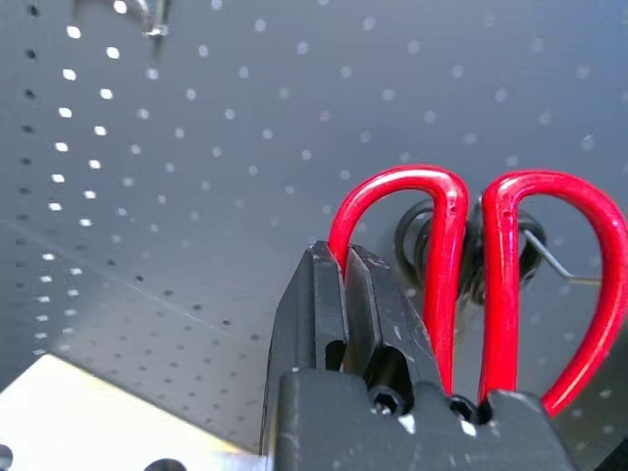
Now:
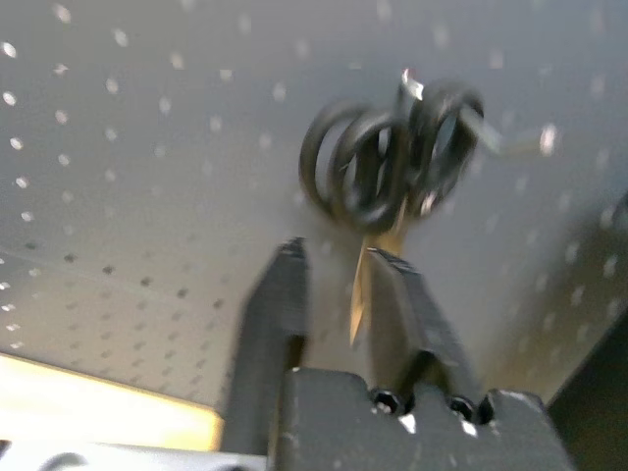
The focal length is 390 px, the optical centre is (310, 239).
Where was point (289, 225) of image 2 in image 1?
hidden
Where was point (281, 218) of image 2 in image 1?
hidden
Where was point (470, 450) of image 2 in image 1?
on the gripper
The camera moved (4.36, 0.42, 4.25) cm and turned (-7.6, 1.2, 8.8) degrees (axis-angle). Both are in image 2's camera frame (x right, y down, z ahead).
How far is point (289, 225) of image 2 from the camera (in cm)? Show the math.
Same point in image 1: hidden, so can't triangulate
Estimated depth ≈ 19.7 cm
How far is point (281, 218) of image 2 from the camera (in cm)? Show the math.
Same point in image 1: hidden, so can't triangulate
Estimated depth ≈ 19.5 cm
